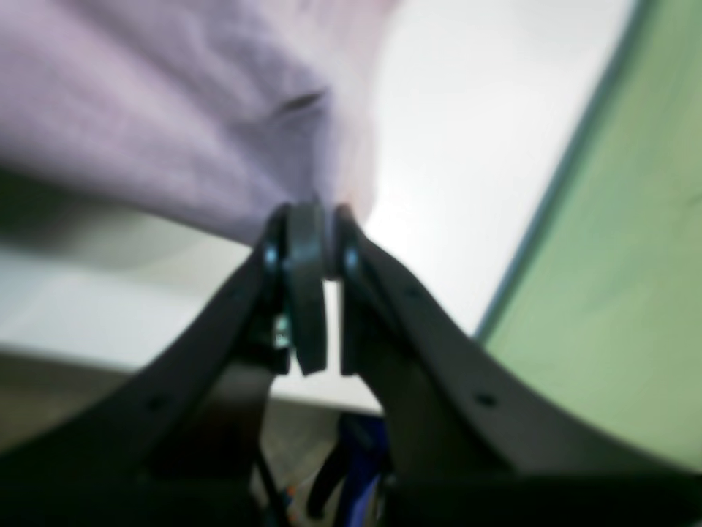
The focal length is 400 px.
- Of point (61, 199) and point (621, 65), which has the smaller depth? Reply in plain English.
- Point (61, 199).
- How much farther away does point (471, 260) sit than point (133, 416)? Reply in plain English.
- Roughly 17.8 cm.
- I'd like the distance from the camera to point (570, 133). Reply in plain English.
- 24.2 cm.
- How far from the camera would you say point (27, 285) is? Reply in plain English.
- It's roughly 13.4 cm from the lens.
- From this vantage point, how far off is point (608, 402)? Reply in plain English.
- It's 35.9 cm away.
